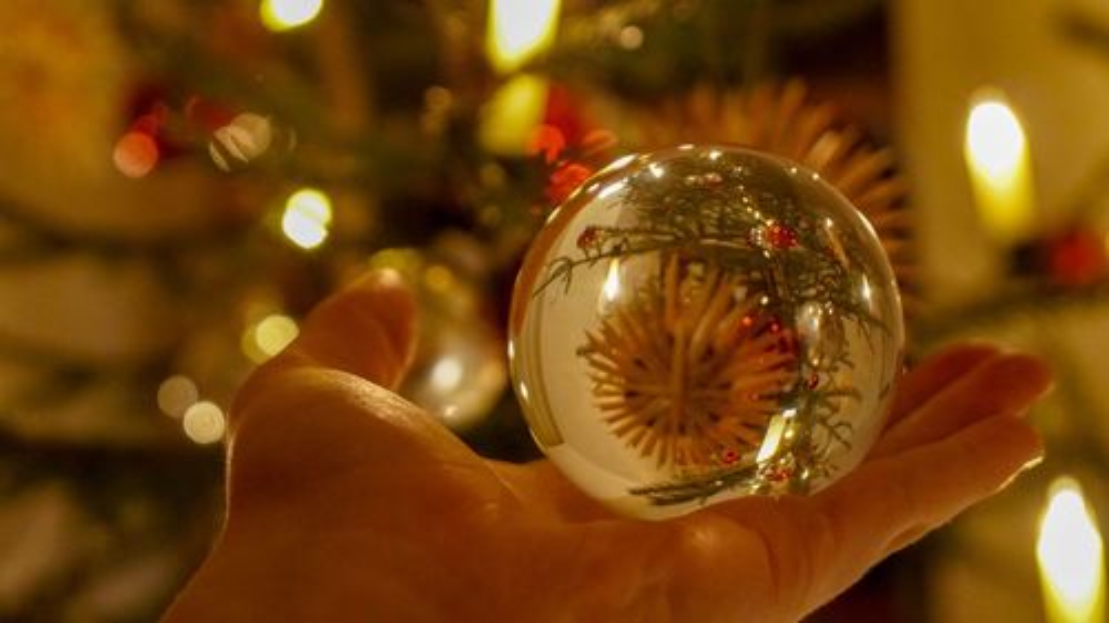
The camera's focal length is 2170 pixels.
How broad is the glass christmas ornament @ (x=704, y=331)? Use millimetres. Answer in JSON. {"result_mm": 77}
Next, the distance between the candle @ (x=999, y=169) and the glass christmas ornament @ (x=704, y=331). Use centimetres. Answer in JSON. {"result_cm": 39.6}
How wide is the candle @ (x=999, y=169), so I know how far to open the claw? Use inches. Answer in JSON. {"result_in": 0.9}
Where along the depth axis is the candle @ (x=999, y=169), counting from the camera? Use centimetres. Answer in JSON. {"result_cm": 84.3}
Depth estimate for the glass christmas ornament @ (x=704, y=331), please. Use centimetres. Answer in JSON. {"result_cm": 47.7}
